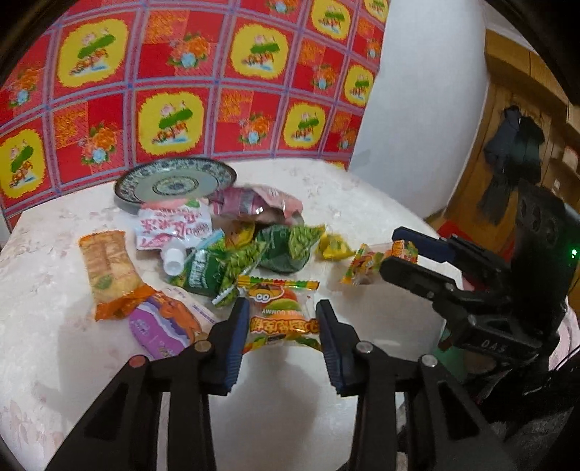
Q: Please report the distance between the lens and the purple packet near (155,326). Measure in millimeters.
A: approximately 112 mm
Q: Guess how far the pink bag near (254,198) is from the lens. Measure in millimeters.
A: approximately 173 mm
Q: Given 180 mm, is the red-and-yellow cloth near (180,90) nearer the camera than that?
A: no
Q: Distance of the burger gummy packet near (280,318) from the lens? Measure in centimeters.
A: approximately 11.0 cm
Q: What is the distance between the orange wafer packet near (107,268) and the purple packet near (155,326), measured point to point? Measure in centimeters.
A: approximately 6.3 cm
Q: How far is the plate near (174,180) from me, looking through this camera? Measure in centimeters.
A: approximately 29.1 cm
